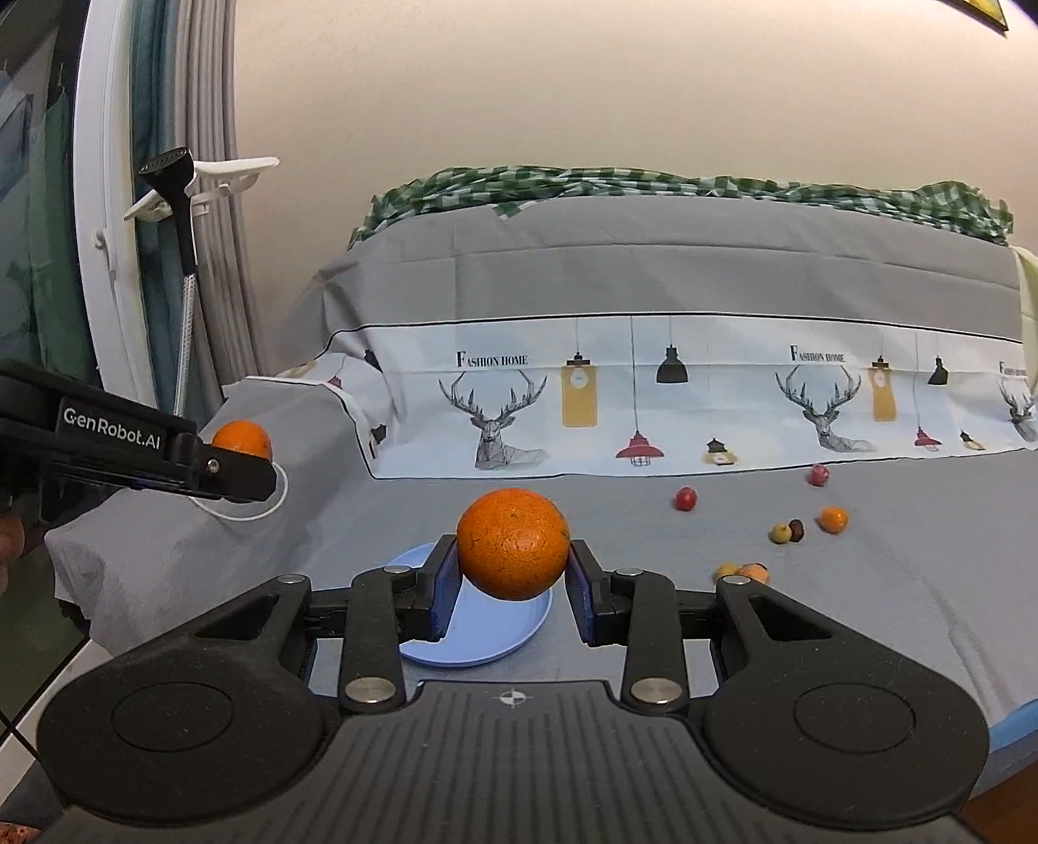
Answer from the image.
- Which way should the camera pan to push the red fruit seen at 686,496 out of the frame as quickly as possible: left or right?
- left
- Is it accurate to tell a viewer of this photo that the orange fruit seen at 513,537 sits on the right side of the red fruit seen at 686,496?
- no
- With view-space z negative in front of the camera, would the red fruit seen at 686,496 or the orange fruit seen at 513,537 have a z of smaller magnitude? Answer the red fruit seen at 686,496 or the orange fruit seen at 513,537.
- the orange fruit
